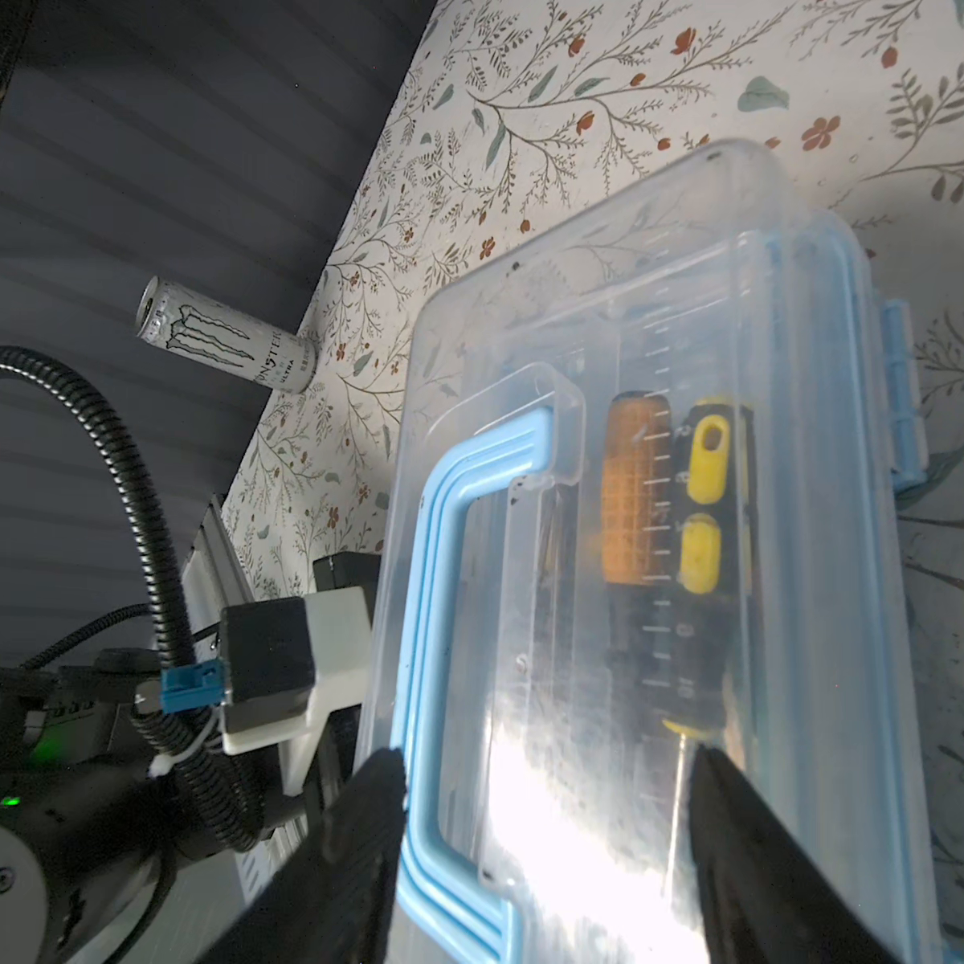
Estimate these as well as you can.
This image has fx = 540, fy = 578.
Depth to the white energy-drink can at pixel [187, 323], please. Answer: Depth: 47.7 centimetres.
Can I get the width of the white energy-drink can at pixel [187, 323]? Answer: Roughly 5.3 centimetres.
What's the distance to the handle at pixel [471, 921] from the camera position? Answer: It's 13.0 centimetres away.
